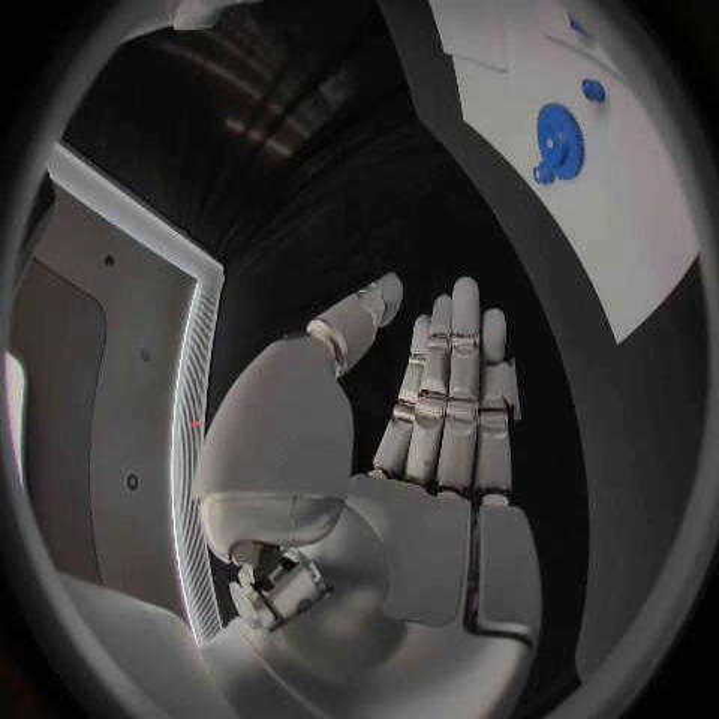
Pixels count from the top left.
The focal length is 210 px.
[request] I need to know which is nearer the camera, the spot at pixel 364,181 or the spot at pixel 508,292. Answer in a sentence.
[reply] Between the spot at pixel 364,181 and the spot at pixel 508,292, the one that comes first in depth is the spot at pixel 508,292.
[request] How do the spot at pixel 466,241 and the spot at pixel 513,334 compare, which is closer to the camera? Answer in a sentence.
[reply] Between the spot at pixel 466,241 and the spot at pixel 513,334, the one that comes first in depth is the spot at pixel 513,334.
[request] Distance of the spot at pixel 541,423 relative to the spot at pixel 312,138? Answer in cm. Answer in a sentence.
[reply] The spot at pixel 541,423 lies at a distance from the spot at pixel 312,138 of about 144.3 centimetres.
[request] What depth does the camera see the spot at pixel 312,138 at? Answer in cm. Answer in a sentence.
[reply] The distance between the lens and the spot at pixel 312,138 is 86.6 centimetres.
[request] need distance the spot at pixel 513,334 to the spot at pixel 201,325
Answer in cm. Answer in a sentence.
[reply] The distance separating the spot at pixel 513,334 and the spot at pixel 201,325 is roughly 177.4 centimetres.
